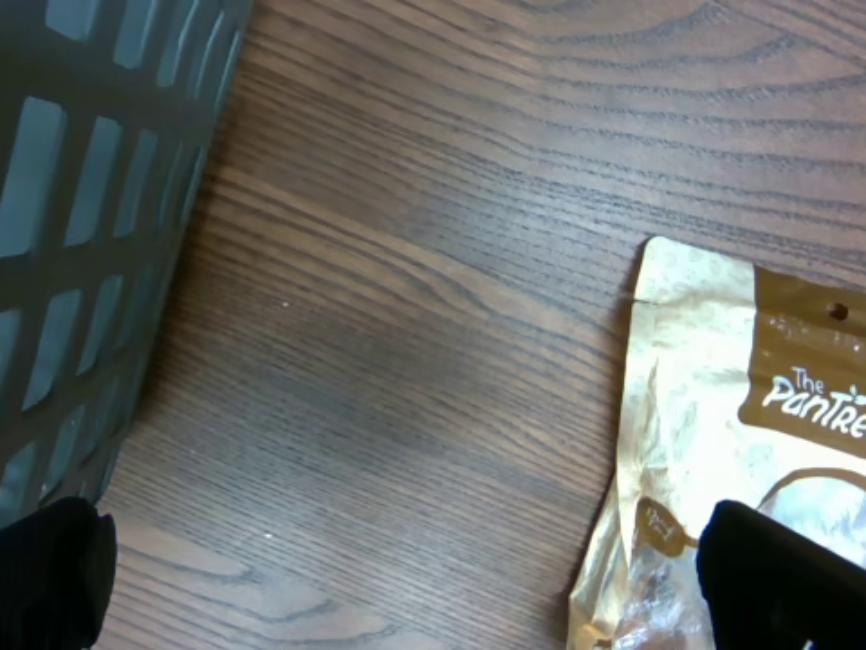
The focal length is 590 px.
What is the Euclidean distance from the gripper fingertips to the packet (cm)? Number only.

20.7

